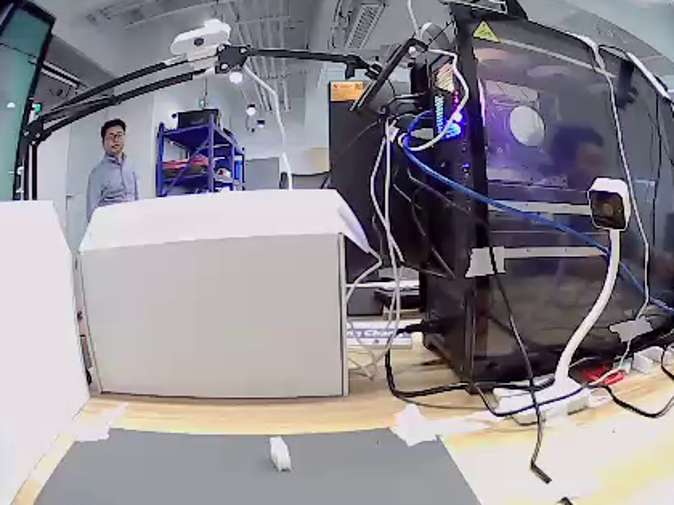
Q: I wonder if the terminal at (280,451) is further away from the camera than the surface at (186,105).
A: no
